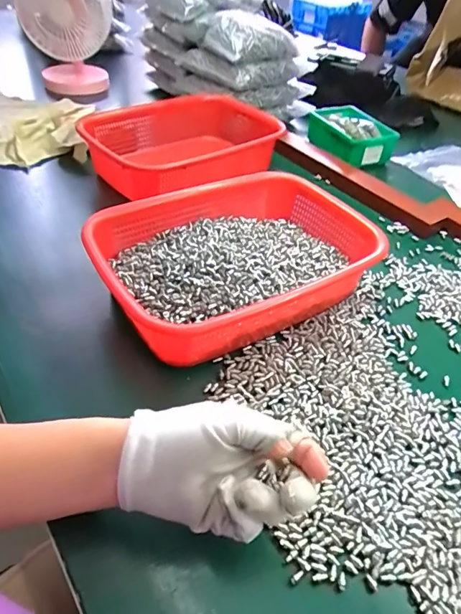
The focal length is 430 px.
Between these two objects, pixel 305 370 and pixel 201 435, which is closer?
pixel 201 435

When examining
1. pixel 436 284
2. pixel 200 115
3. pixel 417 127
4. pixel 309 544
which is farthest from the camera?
pixel 417 127

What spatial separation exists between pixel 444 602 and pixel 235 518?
5.90 inches

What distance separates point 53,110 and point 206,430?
0.751 meters

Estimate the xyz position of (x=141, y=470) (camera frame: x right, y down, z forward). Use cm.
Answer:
(-5.2, 9.6, 25.5)

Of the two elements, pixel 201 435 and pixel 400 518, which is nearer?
pixel 201 435

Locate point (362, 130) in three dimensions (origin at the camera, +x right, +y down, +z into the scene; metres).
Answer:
(0.236, -0.314, 0.771)

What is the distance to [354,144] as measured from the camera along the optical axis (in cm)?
71.5

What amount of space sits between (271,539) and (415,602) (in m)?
0.097

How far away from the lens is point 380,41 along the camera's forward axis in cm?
172.9

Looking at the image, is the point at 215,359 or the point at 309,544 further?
the point at 215,359

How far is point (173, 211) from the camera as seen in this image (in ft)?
1.641

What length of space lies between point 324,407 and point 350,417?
0.022 meters

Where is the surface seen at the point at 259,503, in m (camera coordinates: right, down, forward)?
(0.017, 0.112, 0.246)

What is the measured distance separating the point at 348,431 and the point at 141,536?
18.1cm

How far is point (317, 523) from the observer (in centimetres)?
30.6

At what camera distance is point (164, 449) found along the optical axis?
250 millimetres

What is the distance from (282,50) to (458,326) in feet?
1.972

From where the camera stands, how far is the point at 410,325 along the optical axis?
0.464 m

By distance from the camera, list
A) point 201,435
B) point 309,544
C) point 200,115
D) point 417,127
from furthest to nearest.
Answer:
point 417,127
point 200,115
point 309,544
point 201,435

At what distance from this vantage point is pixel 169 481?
9.81 inches

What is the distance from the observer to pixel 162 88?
103.3 centimetres

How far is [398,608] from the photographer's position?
0.900 ft
